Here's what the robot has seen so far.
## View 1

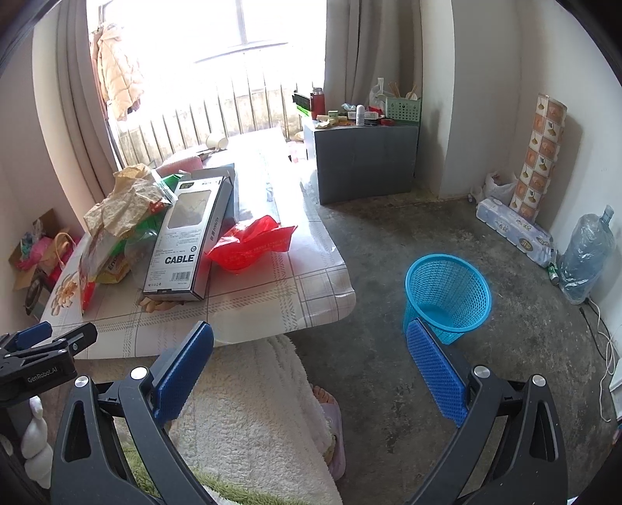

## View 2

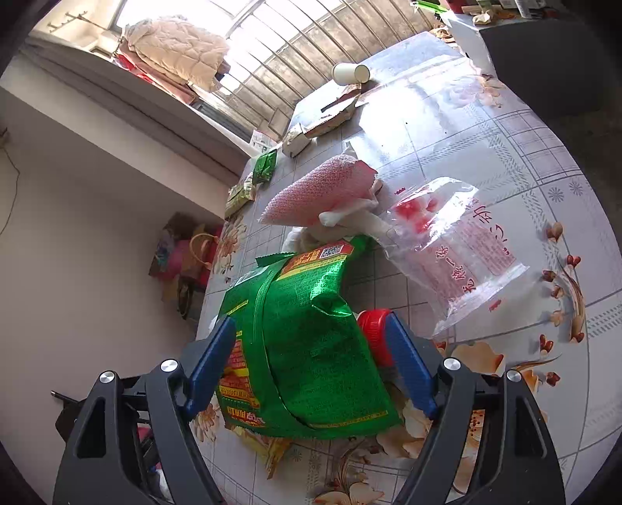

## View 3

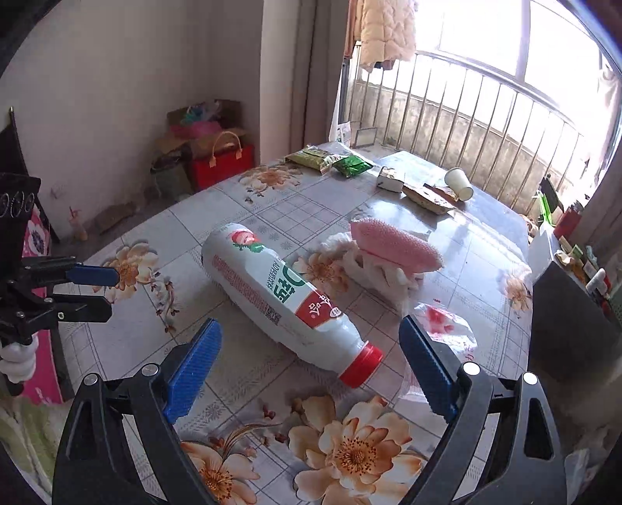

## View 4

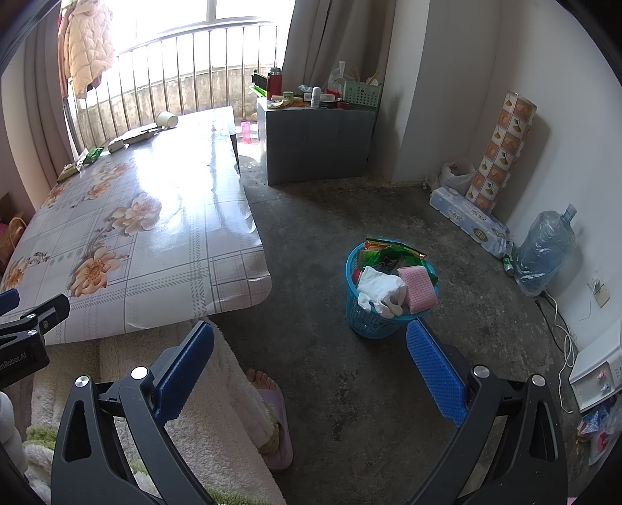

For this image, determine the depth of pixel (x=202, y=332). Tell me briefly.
Measured from the camera, pixel (x=202, y=332) is 10.1 cm away.
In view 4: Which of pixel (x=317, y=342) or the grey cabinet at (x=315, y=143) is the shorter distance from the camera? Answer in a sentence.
From the camera's viewpoint, the closer of pixel (x=317, y=342) and the grey cabinet at (x=315, y=143) is pixel (x=317, y=342).
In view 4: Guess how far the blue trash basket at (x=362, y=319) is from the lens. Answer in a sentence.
The estimated depth of the blue trash basket at (x=362, y=319) from the camera is 59.6 cm.
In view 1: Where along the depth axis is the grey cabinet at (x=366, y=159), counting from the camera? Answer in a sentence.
The estimated depth of the grey cabinet at (x=366, y=159) from the camera is 108.2 cm.
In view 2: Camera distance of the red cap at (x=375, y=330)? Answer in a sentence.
The red cap at (x=375, y=330) is at a depth of 13.6 cm.
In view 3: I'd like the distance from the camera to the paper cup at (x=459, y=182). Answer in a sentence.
The paper cup at (x=459, y=182) appears at a camera distance of 54.2 cm.
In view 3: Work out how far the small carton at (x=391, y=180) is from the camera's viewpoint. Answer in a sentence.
The estimated depth of the small carton at (x=391, y=180) from the camera is 42.8 cm.
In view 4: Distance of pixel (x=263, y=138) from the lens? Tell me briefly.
The range from the camera to pixel (x=263, y=138) is 105.6 cm.
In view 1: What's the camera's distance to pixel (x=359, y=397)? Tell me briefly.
The depth of pixel (x=359, y=397) is 55.6 cm.
